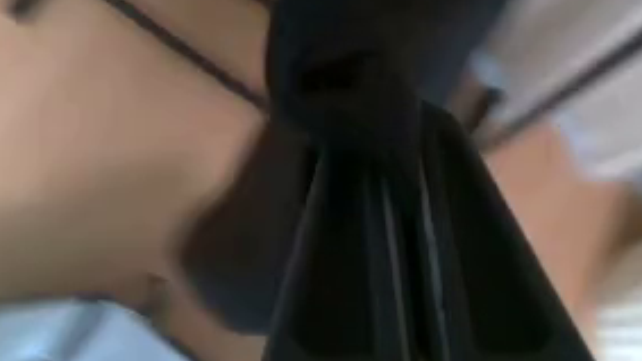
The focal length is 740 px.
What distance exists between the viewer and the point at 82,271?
1.18m

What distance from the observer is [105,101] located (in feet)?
4.06

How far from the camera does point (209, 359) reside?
1.17 meters

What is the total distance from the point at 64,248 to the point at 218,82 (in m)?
0.37

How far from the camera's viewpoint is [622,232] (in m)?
1.33

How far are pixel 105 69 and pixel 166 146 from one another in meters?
0.17

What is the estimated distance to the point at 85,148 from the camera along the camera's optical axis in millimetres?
1215

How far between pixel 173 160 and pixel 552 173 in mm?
672

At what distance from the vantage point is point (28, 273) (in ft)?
3.81

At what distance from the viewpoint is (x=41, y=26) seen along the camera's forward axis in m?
1.25

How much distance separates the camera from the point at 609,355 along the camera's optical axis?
120.0cm

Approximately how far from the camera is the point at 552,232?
131.1 cm

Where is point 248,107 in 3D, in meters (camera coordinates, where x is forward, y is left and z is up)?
(1.276, 0.121, 0.126)

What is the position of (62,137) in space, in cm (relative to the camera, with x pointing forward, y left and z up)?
(121.3, 41.7, 7.1)

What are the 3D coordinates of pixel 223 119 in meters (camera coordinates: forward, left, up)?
(1.263, 0.162, 0.105)
